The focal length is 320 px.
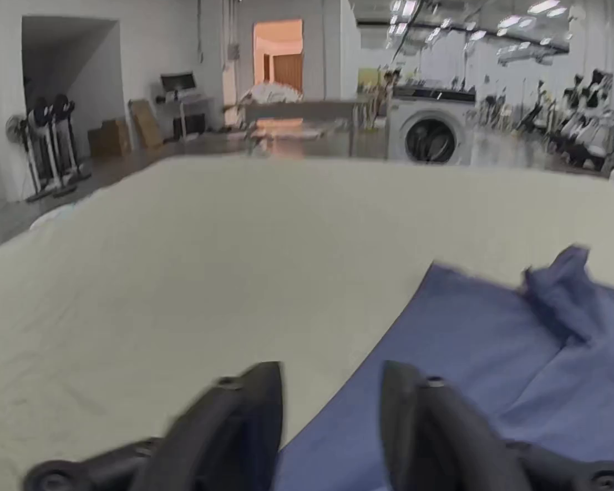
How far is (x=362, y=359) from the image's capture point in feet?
0.981

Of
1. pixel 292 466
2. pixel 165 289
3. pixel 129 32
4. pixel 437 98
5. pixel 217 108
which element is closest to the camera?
pixel 292 466

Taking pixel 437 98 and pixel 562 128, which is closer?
pixel 437 98

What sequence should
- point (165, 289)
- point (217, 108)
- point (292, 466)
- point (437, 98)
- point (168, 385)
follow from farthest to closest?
point (217, 108) → point (437, 98) → point (165, 289) → point (168, 385) → point (292, 466)

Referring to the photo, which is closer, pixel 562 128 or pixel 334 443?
pixel 334 443

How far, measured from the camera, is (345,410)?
0.794ft

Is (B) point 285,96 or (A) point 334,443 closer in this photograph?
(A) point 334,443

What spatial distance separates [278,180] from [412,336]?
612 millimetres

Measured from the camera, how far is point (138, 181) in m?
0.880

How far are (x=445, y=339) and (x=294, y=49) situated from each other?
748.5 cm

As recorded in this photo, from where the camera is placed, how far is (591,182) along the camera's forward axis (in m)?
0.818

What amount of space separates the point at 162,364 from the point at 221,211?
405 millimetres

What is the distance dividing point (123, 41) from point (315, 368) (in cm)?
597.9

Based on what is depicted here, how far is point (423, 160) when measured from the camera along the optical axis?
2065 mm

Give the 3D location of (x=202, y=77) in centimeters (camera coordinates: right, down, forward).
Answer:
(-229.6, -353.4, 586.3)

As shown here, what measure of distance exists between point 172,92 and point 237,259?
5922mm

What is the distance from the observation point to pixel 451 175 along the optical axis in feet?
2.811

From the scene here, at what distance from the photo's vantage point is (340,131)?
5.595 meters

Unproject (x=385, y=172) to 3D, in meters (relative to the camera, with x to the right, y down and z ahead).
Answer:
(0.231, -0.216, 0.889)

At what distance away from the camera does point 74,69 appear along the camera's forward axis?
4174 millimetres

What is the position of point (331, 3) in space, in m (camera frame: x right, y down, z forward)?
(0.434, -5.144, 5.346)

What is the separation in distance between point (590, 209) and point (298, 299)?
0.798 m

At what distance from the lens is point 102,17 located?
3.388 meters
